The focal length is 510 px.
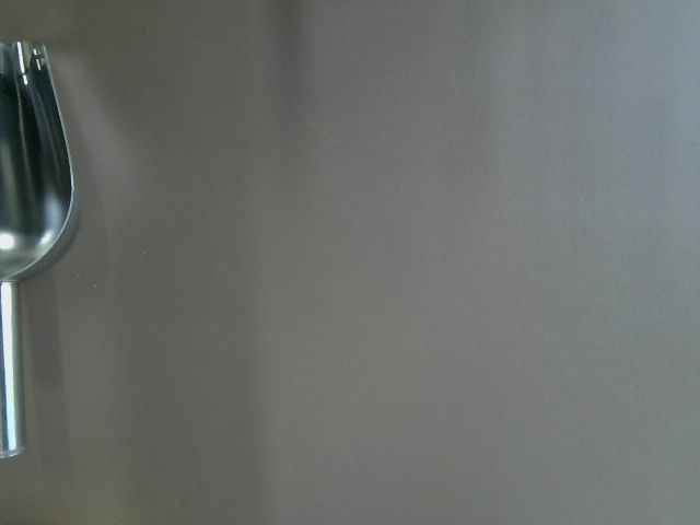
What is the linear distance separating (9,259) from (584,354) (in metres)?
0.362

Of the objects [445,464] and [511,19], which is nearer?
[511,19]

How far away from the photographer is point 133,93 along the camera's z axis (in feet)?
1.028

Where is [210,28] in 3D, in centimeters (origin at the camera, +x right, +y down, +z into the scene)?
(-8.7, -14.3, 31.1)

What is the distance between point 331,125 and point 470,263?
0.124 meters

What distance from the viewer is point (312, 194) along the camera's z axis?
320 millimetres

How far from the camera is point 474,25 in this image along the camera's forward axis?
0.313 m

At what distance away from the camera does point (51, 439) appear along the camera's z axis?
0.330 metres

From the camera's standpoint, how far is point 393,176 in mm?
320

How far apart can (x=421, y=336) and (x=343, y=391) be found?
0.062 metres

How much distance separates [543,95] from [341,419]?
0.800 ft

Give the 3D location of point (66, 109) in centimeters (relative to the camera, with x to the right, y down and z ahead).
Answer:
(-17.7, -9.4, 31.3)

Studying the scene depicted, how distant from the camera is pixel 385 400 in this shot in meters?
0.331

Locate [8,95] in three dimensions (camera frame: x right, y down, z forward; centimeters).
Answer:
(-20.0, -9.6, 29.3)

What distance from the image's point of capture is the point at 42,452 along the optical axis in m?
0.330

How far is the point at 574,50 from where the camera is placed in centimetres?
31.6

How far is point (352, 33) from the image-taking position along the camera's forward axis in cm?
31.2

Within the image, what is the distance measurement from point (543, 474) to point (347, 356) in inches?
6.04

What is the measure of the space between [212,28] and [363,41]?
93mm

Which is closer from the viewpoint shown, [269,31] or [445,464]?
[269,31]
